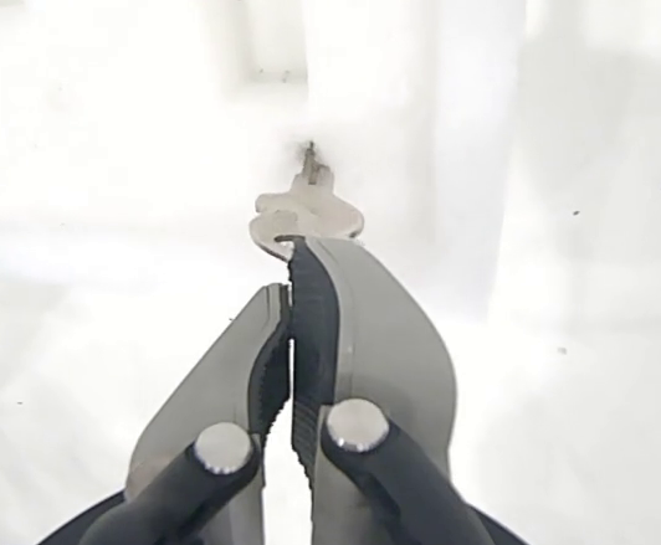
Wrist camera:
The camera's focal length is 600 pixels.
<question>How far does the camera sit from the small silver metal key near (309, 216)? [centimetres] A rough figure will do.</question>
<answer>That's 14 centimetres.</answer>
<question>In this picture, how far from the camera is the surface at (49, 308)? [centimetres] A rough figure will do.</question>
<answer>The depth is 25 centimetres.</answer>
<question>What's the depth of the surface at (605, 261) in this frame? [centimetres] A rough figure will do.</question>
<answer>Maybe 17 centimetres.</answer>
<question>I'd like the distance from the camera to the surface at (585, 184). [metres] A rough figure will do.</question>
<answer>0.16 metres from the camera.</answer>
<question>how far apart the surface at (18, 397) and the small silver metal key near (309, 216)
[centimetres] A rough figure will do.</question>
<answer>I get 24 centimetres.</answer>
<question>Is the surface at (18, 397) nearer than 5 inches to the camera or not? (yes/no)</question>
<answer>No</answer>
